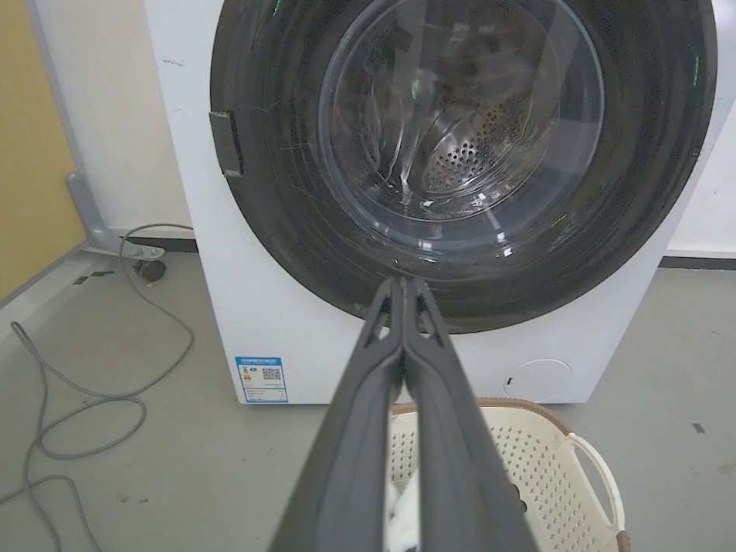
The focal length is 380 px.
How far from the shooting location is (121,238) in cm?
106.3

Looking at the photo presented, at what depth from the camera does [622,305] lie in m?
0.52

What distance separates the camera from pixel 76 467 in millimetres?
617

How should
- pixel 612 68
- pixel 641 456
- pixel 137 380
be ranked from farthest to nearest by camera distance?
1. pixel 137 380
2. pixel 641 456
3. pixel 612 68

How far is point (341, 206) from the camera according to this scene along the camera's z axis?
464mm

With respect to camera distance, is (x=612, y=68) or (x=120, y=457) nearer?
(x=612, y=68)

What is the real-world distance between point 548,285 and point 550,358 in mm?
186

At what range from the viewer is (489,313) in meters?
0.49

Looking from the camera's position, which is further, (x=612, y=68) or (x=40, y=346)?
(x=40, y=346)

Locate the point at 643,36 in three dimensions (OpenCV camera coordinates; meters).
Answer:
(0.248, -0.218, 0.303)

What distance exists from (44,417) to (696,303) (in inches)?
57.76

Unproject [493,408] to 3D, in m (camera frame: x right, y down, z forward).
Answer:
(0.170, 0.182, 0.507)

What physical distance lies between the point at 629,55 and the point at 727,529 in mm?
674

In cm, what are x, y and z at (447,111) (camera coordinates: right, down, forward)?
(9.3, -19.5, 43.7)

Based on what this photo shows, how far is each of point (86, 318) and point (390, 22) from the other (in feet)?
2.99

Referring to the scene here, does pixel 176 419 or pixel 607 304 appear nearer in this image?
pixel 607 304

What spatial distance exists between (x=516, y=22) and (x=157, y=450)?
77.2 centimetres

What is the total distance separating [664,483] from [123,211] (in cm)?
133.5

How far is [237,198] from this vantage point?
0.42 metres

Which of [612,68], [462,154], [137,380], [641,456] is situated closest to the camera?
[612,68]

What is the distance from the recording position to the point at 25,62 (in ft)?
2.62

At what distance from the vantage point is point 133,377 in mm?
762

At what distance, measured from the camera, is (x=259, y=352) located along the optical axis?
59.4 centimetres
